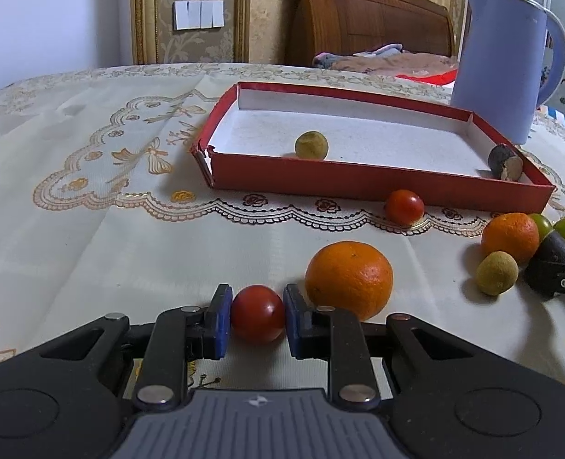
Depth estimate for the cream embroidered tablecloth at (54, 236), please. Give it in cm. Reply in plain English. Roughly 19.5 centimetres.
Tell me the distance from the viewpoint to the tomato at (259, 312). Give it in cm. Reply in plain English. Looks like 13.3 centimetres.
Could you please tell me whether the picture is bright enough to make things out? Yes, the scene is well lit and the objects on the table are easy to see.
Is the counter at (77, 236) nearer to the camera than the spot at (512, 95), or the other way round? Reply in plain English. The counter at (77, 236) is in front.
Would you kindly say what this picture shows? A black gripper is closed around a small round red item on a cloth-covered table, with other round produce and a red-rimmed white tray nearby.
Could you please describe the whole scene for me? A table is covered with a pale cloth decorated with a scalloped border, and a black gripper in the foreground has a small red round item between its fingers. Orange, red, greenish and dark round items lie around it, along with a white tray with a dark red rim. A blue-grey jug stands at the back right, and a wooden piece of furniture and some fabric are visible behind the table.
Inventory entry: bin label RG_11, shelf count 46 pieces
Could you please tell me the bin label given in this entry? It is RG_11.
